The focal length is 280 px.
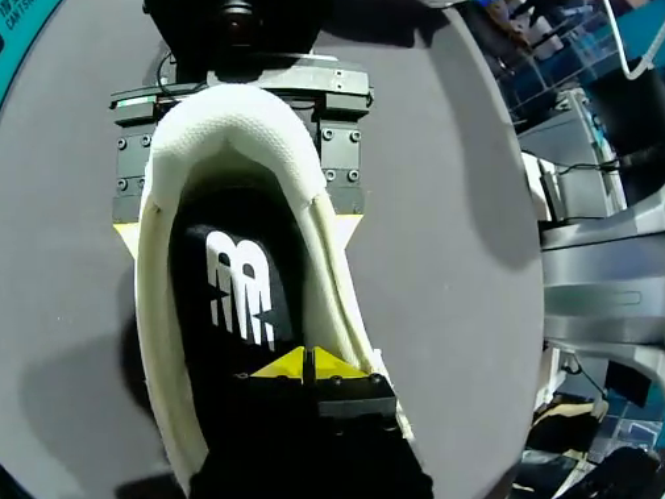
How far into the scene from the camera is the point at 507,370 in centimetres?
24.5

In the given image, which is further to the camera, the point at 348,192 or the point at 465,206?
the point at 465,206

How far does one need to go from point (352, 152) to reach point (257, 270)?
0.073m

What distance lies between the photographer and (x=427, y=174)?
0.739 ft

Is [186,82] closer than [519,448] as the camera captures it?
Yes

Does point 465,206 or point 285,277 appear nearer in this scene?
point 285,277

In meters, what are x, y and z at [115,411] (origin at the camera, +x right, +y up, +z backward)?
(-0.147, -0.112, -0.122)

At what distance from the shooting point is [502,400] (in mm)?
240

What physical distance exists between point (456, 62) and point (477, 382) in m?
0.374

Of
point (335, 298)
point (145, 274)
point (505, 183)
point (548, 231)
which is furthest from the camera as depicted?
point (548, 231)

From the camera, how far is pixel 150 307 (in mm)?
75

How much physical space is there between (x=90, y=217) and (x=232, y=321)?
126 mm

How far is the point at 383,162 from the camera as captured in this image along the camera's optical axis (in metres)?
0.211

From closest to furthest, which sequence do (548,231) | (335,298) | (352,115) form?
(335,298) → (352,115) → (548,231)

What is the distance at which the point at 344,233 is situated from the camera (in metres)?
0.134

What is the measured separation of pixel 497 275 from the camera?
0.806ft

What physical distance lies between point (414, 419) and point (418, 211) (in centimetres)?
17.5

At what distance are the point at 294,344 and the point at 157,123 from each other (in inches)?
5.15

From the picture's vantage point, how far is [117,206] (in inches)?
3.99

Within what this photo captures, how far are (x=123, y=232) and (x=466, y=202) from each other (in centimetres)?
26.5

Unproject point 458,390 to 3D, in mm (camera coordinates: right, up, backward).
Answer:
(119, -131, -217)

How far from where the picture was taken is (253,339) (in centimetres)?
12.5

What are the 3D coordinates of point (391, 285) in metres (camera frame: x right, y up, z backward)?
(0.044, -0.026, -0.201)
